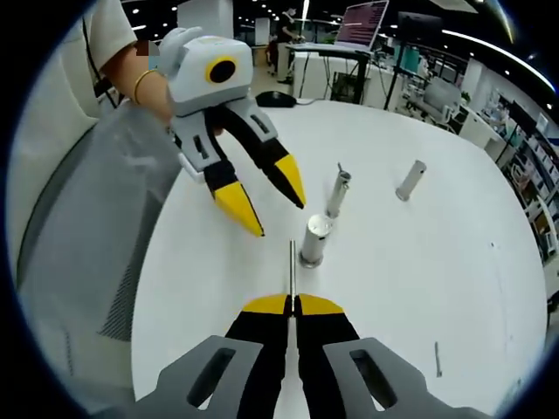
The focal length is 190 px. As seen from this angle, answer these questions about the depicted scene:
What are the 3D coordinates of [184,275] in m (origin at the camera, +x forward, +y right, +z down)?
(0.169, -0.112, 0.067)

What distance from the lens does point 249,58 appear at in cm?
10.8

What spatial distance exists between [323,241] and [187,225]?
16.6 cm

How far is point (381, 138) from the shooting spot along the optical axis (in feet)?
1.14

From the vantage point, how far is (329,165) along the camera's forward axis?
0.28 meters

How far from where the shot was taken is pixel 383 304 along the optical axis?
0.16 metres

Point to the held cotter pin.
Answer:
(292,265)

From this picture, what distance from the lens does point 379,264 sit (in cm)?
18.4

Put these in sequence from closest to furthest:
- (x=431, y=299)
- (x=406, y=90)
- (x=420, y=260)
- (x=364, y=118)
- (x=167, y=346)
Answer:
(x=167, y=346), (x=431, y=299), (x=420, y=260), (x=364, y=118), (x=406, y=90)

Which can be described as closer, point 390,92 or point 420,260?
point 420,260

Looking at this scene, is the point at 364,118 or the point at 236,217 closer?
the point at 236,217

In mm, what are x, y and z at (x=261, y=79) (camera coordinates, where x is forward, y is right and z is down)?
(3081, -564, -2767)

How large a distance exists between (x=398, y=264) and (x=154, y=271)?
0.934 ft

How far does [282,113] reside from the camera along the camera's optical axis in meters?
0.39

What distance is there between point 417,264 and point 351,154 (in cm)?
20.8

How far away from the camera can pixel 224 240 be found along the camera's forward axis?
0.20m

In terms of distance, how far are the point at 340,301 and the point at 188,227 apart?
19.2 centimetres

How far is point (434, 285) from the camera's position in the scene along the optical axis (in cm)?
16.3
